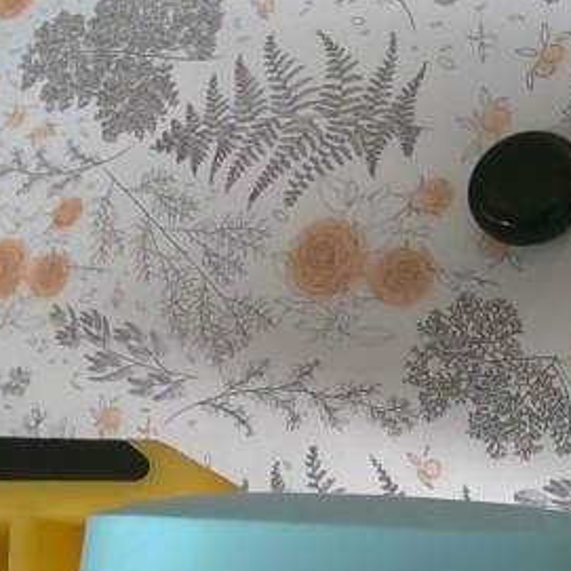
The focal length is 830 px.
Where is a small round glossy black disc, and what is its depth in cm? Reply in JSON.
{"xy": [527, 188], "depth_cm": 33.7}
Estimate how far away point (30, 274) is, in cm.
49.1
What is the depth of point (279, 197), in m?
0.419
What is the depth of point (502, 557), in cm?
6.4
